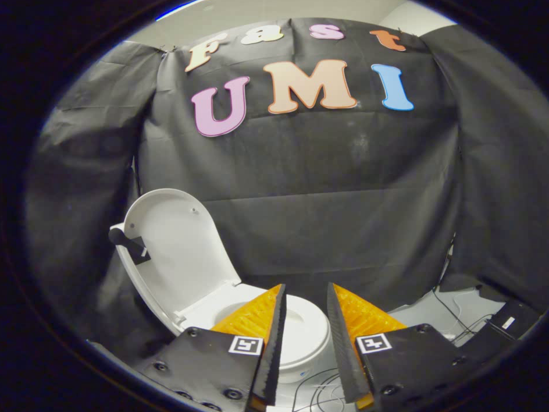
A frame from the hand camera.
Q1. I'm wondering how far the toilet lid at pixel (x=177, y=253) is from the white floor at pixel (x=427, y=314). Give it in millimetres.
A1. ~1208 mm.

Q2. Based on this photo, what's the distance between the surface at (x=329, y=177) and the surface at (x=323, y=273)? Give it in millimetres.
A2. ~481 mm.

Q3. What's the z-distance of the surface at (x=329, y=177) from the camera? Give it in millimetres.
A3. ~693 mm.

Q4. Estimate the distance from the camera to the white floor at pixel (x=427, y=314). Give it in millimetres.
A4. ~605 mm.

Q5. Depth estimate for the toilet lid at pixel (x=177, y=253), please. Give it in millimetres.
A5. ~511 mm.

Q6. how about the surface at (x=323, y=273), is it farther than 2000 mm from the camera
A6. Nope.

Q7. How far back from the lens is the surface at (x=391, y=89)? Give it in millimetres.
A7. ~537 mm.

